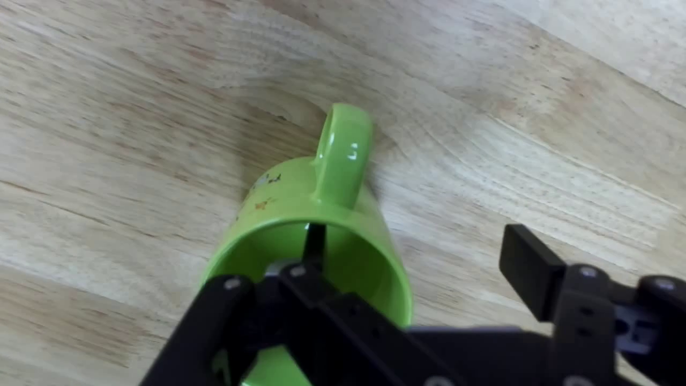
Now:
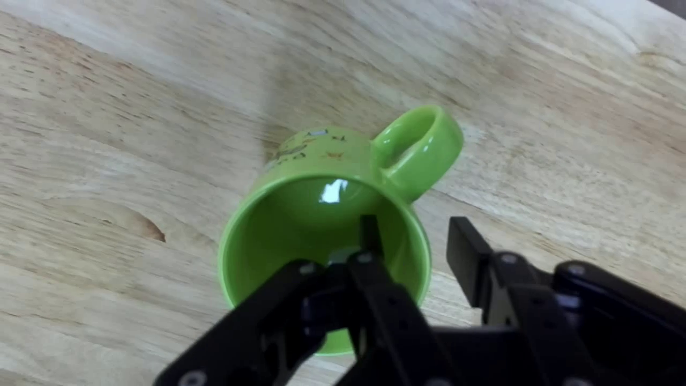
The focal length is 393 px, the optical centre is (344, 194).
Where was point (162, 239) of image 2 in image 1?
hidden
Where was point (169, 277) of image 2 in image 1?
hidden
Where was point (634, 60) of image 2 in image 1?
out of view
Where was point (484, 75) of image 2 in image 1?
out of view
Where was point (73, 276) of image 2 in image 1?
[229, 186]
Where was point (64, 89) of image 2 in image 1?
out of view
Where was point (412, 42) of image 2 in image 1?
out of view
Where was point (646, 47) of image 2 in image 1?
out of view
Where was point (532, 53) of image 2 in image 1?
out of view
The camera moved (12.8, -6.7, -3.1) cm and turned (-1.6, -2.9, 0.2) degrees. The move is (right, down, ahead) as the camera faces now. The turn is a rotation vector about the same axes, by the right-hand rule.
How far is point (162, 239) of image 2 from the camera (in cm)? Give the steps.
Same point in image 1: hidden, so can't triangulate
Estimated depth ≈ 25.8 cm
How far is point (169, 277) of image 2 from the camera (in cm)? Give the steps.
Same point in image 1: hidden, so can't triangulate
Estimated depth ≈ 26.9 cm
